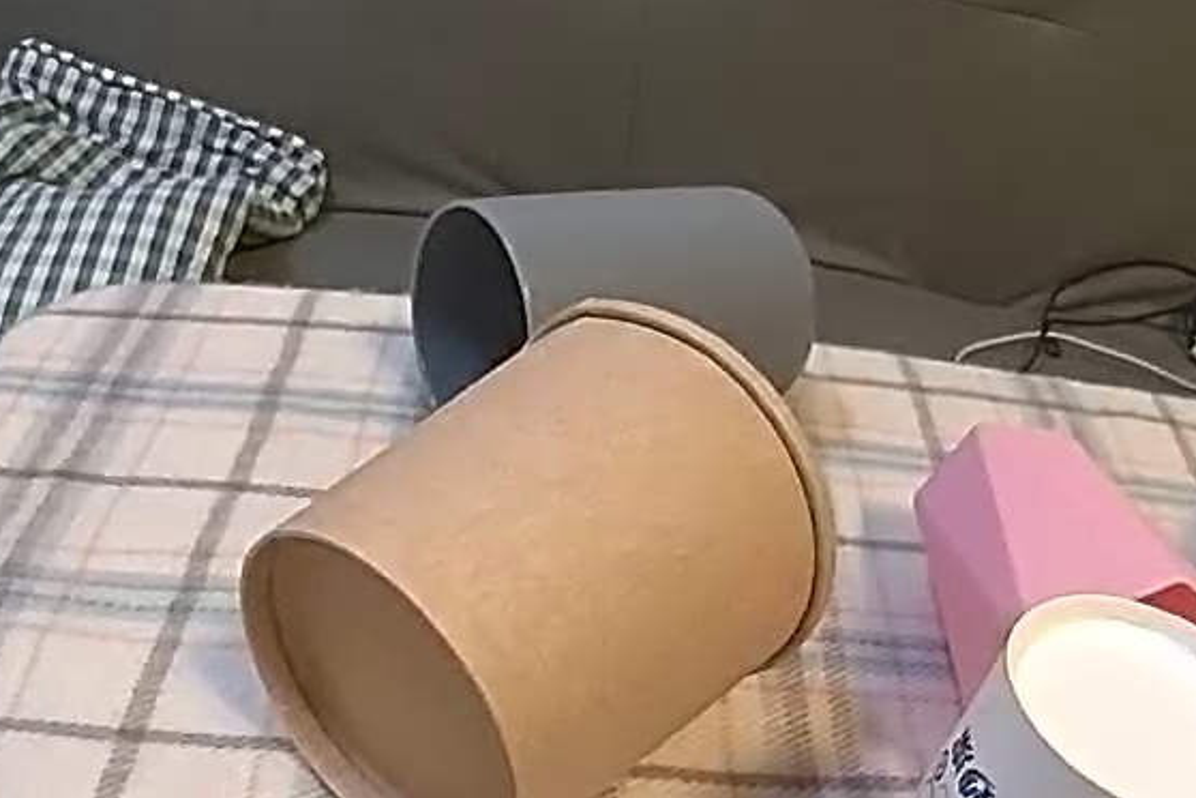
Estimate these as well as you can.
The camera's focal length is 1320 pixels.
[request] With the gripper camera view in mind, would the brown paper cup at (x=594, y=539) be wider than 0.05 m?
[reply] yep
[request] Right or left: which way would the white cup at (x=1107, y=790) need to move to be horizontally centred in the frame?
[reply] left
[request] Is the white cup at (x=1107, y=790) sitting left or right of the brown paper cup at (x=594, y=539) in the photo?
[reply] right
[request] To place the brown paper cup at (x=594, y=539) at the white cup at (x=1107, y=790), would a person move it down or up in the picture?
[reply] down
